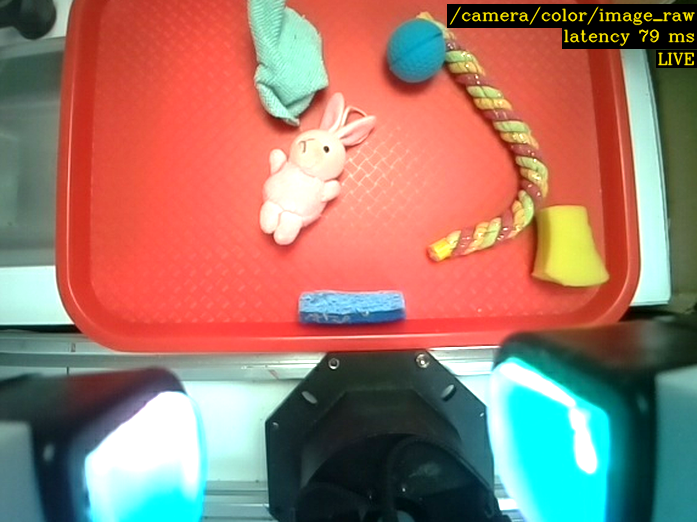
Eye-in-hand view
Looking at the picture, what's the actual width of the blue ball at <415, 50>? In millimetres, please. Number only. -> 39
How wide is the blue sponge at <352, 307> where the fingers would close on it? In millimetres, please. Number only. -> 21
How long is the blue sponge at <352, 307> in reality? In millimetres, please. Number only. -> 69
